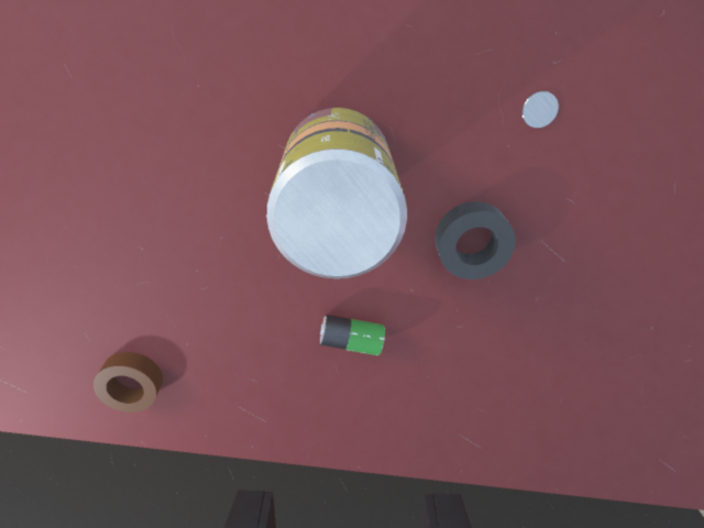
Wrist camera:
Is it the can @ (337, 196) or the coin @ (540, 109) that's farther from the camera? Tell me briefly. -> That's the coin.
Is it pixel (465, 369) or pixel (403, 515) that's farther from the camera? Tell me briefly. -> That's pixel (403, 515).
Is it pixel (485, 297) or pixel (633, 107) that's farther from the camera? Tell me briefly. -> That's pixel (485, 297).
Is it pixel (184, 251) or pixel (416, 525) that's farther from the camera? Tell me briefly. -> That's pixel (416, 525).
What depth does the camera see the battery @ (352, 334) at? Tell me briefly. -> Approximately 400 millimeters.
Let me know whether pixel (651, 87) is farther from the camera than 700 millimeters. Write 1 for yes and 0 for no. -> 0
